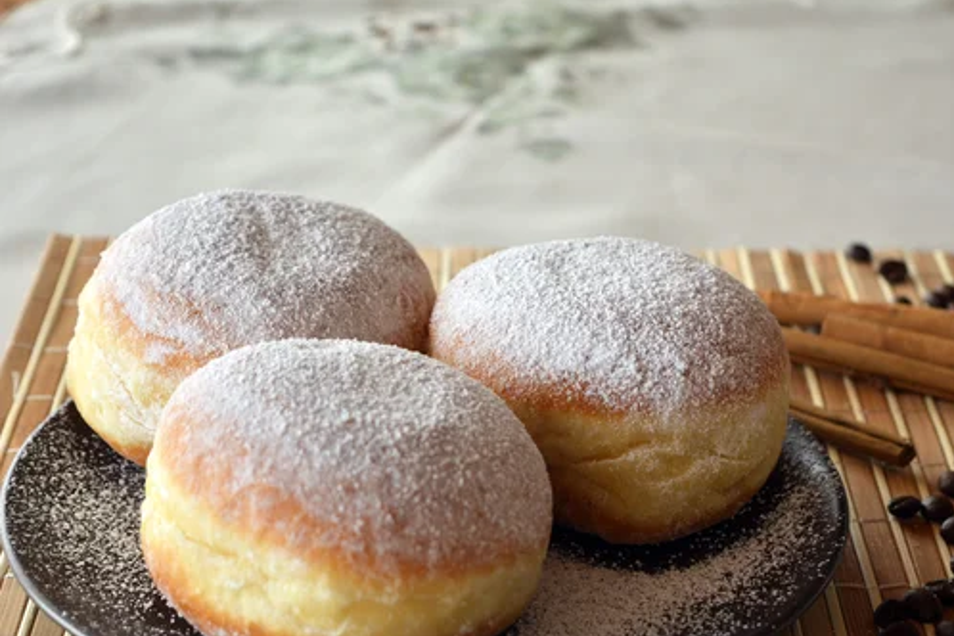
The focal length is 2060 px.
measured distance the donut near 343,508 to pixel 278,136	0.376 m.
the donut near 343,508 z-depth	0.400 m.
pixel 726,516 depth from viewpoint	0.464 m.
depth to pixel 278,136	0.754 m.
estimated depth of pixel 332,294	0.464 m.
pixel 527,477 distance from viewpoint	0.421 m.
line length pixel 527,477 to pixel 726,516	0.063 m.
